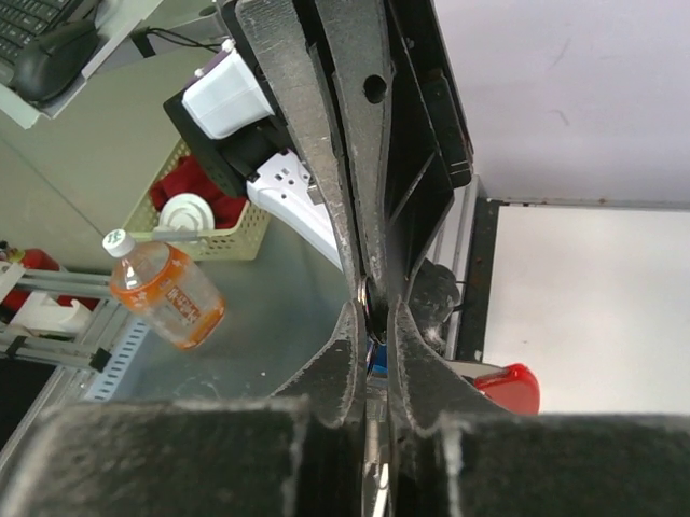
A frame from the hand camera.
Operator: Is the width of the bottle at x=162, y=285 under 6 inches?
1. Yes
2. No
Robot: 1. Yes
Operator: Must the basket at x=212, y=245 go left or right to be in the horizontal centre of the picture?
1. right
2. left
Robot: 1. right
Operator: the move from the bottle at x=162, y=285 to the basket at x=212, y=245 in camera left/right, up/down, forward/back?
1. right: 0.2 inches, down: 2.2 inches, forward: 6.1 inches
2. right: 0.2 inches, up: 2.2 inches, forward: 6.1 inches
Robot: 2. right: 0.2 inches, up: 2.2 inches, forward: 6.1 inches
